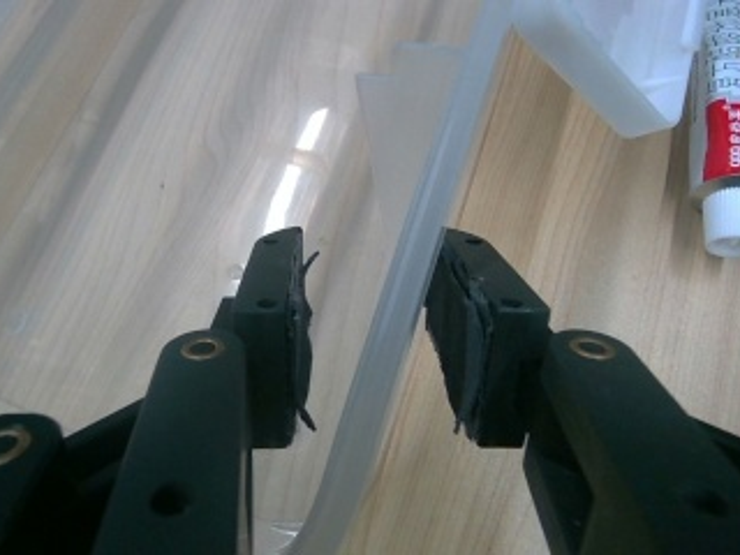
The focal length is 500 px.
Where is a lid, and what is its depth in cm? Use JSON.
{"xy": [734, 206], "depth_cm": 14.4}
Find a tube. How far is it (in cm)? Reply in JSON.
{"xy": [736, 86], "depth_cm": 15.6}
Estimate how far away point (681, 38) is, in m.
0.111
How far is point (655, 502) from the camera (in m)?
0.050
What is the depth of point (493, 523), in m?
0.143
